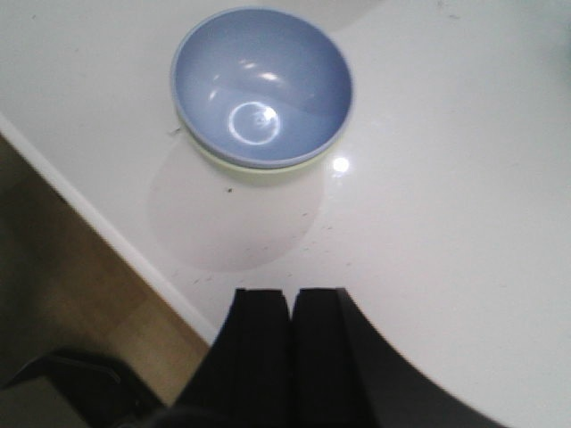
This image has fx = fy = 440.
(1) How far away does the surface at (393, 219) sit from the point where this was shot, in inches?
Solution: 14.2in.
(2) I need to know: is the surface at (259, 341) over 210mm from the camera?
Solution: No.
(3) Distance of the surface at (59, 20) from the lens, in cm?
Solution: 42.9cm.
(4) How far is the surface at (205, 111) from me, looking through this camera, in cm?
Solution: 35.1cm.
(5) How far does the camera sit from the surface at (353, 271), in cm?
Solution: 33.9cm.
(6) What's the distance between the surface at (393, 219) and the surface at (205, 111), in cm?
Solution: 17.6cm.
